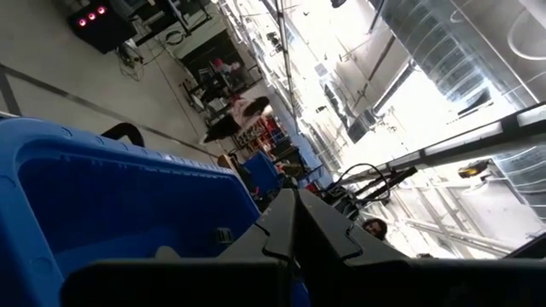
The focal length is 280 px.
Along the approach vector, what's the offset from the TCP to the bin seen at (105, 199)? 16.6 cm forward.
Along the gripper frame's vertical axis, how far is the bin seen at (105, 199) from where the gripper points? The gripper should go 9.0 cm down.
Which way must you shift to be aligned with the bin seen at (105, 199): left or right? Left, no doubt.
